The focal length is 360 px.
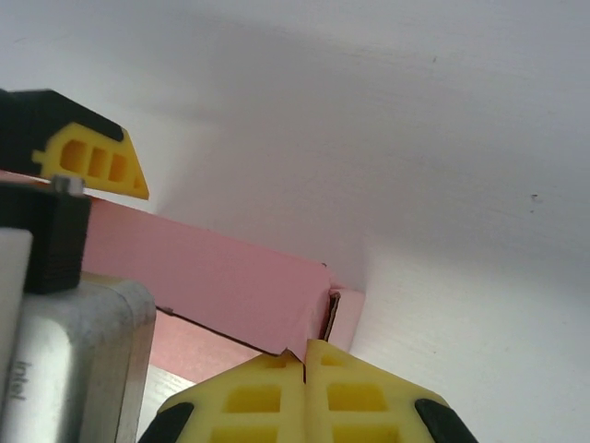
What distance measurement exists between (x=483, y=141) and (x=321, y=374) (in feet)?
0.558

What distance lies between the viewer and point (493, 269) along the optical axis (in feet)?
0.601

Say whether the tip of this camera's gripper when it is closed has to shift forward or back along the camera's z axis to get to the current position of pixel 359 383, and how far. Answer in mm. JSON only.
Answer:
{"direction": "back", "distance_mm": 22}

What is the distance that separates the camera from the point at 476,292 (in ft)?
0.603

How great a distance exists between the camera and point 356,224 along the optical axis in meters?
0.206

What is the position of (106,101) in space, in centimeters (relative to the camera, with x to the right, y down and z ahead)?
(-14.6, -9.2, 27.4)

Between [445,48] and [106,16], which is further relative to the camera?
[106,16]

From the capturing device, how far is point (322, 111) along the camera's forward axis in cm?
22.2

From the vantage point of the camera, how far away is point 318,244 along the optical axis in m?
0.211

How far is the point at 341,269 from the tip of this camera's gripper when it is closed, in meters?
0.114

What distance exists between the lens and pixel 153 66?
26.6 cm

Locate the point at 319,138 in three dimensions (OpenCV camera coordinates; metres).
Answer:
(0.014, -0.050, 0.220)

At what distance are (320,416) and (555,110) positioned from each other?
20.2 cm

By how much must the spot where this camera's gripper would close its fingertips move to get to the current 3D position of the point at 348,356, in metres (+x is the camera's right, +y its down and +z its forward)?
(0.011, -0.005, -0.011)

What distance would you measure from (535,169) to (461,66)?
0.229 ft

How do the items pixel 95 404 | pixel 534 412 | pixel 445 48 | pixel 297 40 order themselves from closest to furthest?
pixel 95 404
pixel 534 412
pixel 445 48
pixel 297 40

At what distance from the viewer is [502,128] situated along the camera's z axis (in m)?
0.191

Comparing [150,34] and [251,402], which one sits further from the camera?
[150,34]

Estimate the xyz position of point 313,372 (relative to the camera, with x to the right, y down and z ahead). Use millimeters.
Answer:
(4, 32, 75)

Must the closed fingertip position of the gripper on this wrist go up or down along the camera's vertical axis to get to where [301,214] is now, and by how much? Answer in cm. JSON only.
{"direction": "up", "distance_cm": 4.0}

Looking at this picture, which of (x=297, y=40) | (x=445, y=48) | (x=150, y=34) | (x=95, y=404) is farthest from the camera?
(x=150, y=34)

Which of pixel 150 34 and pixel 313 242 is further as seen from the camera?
pixel 150 34

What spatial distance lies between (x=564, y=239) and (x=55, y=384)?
0.209m

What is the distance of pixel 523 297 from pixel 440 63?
5.33 inches

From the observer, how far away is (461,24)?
20.5 cm

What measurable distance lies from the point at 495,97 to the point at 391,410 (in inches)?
7.47

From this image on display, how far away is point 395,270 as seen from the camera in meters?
0.197
